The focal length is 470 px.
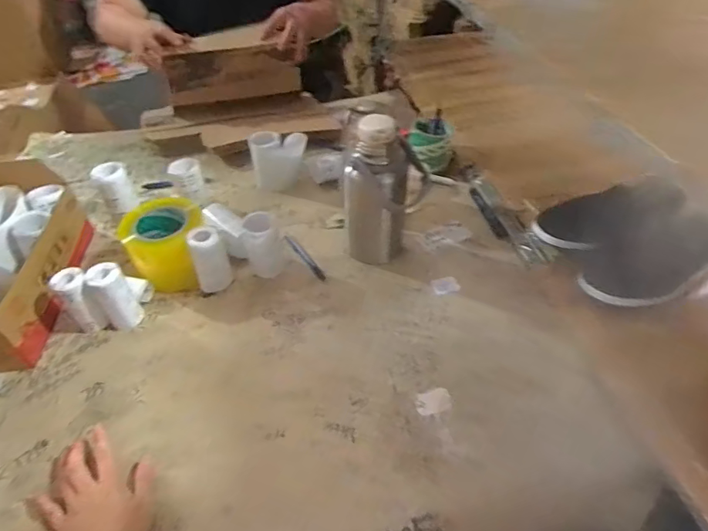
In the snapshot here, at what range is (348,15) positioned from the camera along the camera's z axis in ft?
7.712

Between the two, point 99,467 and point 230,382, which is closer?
point 99,467

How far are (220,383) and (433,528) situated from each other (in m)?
0.312

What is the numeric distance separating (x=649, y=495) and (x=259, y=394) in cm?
51.4

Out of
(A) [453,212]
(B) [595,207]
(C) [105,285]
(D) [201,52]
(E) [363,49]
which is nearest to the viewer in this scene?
(C) [105,285]

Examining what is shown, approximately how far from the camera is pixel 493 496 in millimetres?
575

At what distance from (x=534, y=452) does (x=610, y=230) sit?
359mm

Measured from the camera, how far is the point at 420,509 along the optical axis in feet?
1.786

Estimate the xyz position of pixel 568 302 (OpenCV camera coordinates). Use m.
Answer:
(0.323, 0.055, 0.711)

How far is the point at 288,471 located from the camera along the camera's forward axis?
1.837ft

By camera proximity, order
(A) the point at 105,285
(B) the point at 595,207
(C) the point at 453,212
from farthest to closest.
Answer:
(C) the point at 453,212 > (B) the point at 595,207 > (A) the point at 105,285

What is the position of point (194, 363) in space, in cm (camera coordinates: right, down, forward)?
(-21.7, 13.4, 64.2)

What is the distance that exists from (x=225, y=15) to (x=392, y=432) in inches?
44.46

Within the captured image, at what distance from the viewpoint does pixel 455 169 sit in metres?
0.975

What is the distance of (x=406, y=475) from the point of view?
0.561 meters

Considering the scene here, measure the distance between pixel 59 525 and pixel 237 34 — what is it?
95.2 centimetres

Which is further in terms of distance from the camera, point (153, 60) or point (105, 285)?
point (153, 60)

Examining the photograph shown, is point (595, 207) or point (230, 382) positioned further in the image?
point (595, 207)

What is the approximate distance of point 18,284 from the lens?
2.007 feet

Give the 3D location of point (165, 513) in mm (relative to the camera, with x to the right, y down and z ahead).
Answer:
(-206, 270, 514)

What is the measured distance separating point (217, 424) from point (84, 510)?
15.7cm

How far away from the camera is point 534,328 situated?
697mm

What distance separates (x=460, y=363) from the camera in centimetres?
66.1
